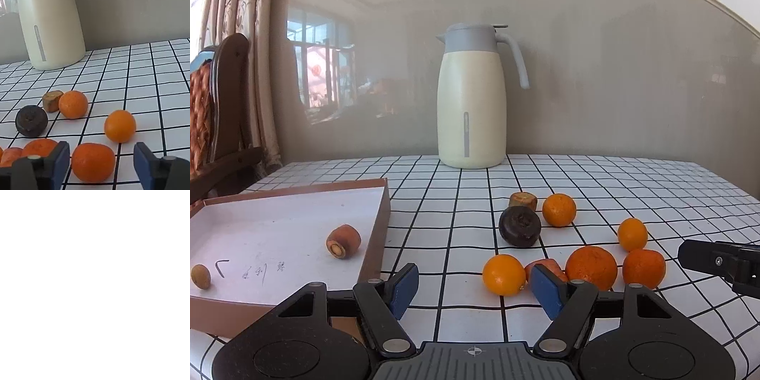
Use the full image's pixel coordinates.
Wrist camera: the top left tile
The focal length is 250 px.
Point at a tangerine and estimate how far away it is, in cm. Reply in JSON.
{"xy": [93, 162], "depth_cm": 20.6}
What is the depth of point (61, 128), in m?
0.317
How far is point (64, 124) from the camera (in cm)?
32.5
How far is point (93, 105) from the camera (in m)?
0.358
